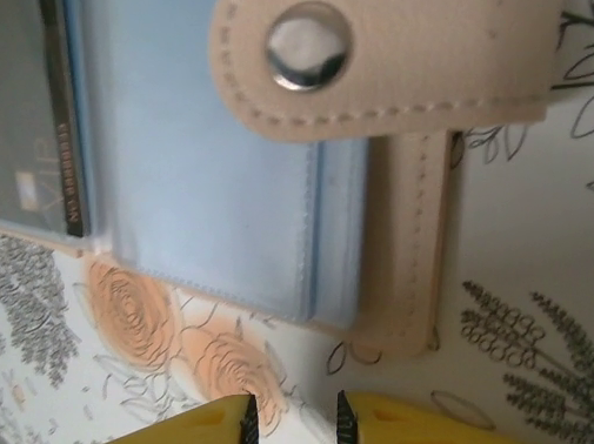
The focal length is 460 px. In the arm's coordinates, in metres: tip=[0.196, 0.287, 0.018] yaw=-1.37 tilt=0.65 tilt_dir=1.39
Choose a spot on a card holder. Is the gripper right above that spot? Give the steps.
Card holder: pixel (207, 157)
Spot straight below the gripper: (318, 397)
Error right in the picture ≈ -0.019 m
Error up in the picture ≈ 0.052 m
Picture right, in the arm's axes = (cos(yaw), sin(yaw)) = (cos(-1.37), sin(-1.37)) = (0.199, -0.980)
Picture up, in the arm's axes = (-sin(yaw), cos(yaw)) = (0.980, 0.199)
Move = error right * picture right + error up * picture up = -0.019 * (0.199, -0.980) + 0.052 * (0.980, 0.199) = (0.047, 0.029) m
Goal = tip + move = (0.196, 0.287) + (0.047, 0.029) = (0.243, 0.316) m
Length of the move = sqrt(0.047^2 + 0.029^2) = 0.055 m
Lined up (within 0.02 m)? 0.055 >= 0.02, so no
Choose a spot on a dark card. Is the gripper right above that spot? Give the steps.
Dark card: pixel (13, 99)
Spot straight below the gripper: (318, 397)
Error right in the picture ≈ -0.086 m
Error up in the picture ≈ 0.068 m
Picture right, in the arm's axes = (cos(yaw), sin(yaw)) = (cos(-1.37), sin(-1.37)) = (0.199, -0.980)
Picture up, in the arm's axes = (-sin(yaw), cos(yaw)) = (0.980, 0.199)
Move = error right * picture right + error up * picture up = -0.086 * (0.199, -0.980) + 0.068 * (0.980, 0.199) = (0.050, 0.098) m
Goal = tip + move = (0.196, 0.287) + (0.050, 0.098) = (0.246, 0.385) m
Length of the move = sqrt(0.050^2 + 0.098^2) = 0.110 m
Lined up (within 0.02 m)? 0.110 >= 0.02, so no
